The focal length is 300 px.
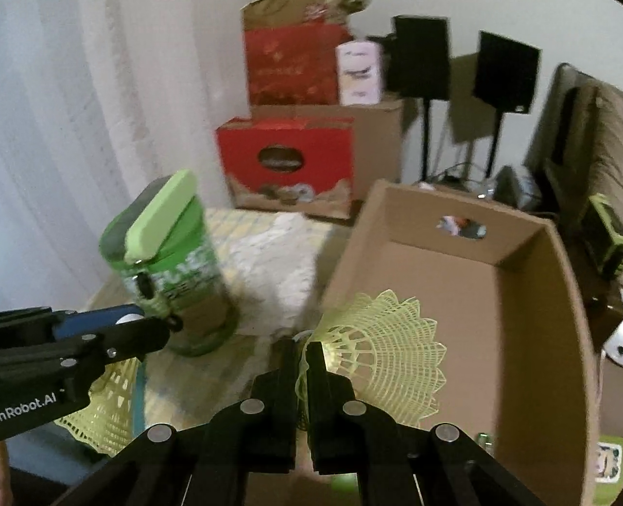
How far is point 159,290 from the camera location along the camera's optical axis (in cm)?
22.2

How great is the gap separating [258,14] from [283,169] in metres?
0.42

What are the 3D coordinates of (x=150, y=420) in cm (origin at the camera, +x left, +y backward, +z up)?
(15.9, -23.2, -16.4)

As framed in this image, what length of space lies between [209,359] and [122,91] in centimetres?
42.7

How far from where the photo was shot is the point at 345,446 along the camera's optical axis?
67mm

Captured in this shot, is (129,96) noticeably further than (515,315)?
Yes

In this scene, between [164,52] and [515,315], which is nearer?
[515,315]

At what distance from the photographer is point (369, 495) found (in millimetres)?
46

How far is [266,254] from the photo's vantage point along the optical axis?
15.24 inches

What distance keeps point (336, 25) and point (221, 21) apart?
26.3 cm

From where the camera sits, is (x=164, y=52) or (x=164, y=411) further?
(x=164, y=52)

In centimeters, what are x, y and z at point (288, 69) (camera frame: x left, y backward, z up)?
(5.0, -62.5, 44.4)

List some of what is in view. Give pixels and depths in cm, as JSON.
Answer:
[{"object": "open cardboard box", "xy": [545, 337], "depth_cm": 23.1}]

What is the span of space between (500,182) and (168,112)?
107.1cm

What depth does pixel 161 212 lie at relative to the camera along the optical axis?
0.20 metres

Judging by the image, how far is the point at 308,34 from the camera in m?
0.56

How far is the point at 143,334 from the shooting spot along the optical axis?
13.6 cm

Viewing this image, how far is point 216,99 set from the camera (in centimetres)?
64.5
